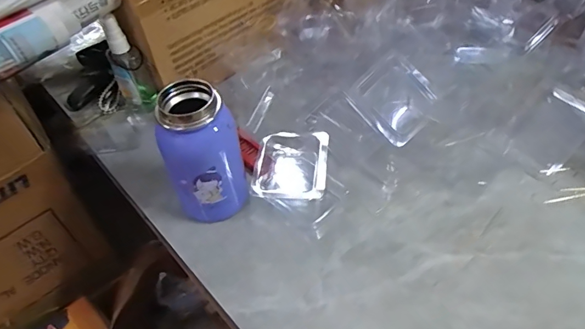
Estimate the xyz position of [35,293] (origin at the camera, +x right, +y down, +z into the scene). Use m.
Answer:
(-0.405, 0.203, 0.692)

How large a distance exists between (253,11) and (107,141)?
0.877 feet

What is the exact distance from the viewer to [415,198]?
469 mm

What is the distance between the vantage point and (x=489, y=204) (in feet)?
1.505

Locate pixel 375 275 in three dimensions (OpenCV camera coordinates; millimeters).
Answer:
(78, 105, 416)

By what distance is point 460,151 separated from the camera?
508 millimetres

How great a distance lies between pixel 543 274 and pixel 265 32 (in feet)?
1.461

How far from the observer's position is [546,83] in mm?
514

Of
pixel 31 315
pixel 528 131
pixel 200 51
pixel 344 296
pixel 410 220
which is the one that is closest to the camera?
pixel 344 296

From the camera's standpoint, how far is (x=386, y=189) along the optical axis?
478 millimetres

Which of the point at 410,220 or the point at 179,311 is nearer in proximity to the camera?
the point at 410,220

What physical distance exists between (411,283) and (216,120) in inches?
9.20

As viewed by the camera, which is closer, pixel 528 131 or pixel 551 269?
pixel 551 269

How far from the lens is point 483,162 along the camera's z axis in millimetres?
497

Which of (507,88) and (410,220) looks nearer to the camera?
(410,220)

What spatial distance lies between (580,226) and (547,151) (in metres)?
0.091

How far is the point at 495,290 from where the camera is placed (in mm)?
398

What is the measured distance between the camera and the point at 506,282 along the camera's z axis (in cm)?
40.3

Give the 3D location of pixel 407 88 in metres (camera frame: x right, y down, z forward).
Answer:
(0.138, -0.091, 0.525)

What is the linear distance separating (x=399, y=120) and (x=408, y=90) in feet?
0.123

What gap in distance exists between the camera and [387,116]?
530 mm

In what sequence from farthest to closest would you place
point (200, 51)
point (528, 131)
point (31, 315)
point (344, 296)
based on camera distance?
point (31, 315) > point (200, 51) > point (528, 131) > point (344, 296)

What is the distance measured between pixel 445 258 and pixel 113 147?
0.410m
